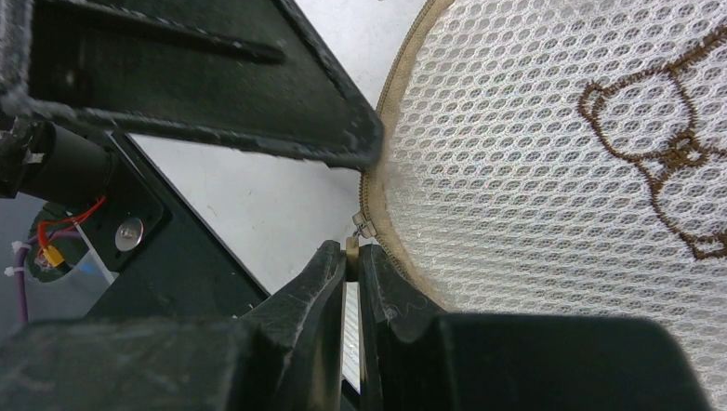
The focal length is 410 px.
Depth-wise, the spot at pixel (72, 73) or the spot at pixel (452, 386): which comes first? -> The spot at pixel (452, 386)
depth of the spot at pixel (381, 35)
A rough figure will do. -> Approx. 33 centimeters
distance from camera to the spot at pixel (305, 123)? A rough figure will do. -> Approx. 10 centimeters
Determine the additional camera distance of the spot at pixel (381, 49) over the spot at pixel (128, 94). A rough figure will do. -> Approx. 23 centimeters
